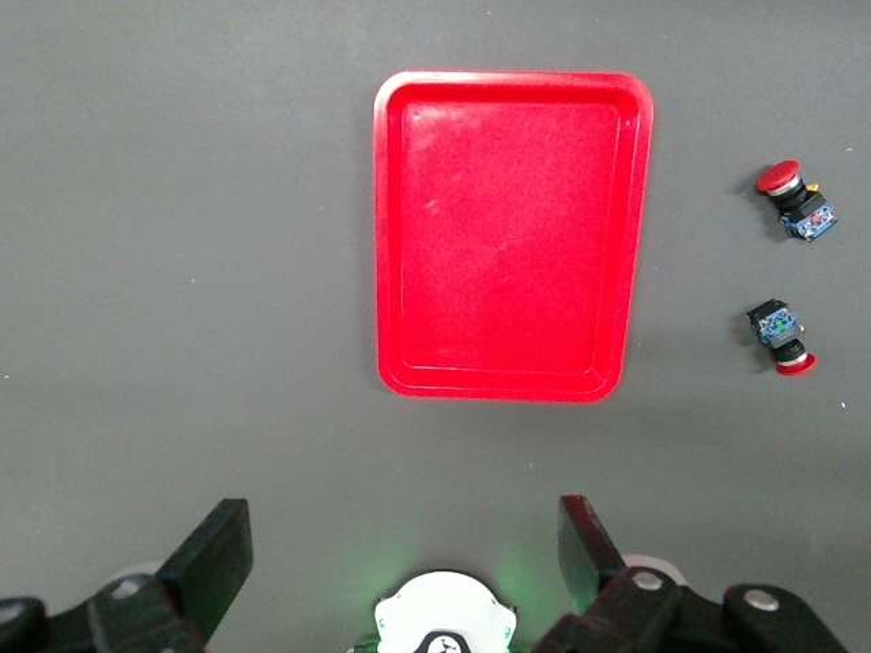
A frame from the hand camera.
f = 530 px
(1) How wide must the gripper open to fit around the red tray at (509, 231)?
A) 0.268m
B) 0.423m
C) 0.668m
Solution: A)
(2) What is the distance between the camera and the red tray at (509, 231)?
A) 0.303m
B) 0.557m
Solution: B)
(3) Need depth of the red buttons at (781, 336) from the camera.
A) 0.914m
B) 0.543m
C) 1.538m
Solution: B)
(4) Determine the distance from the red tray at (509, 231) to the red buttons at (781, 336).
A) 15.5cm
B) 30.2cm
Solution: B)
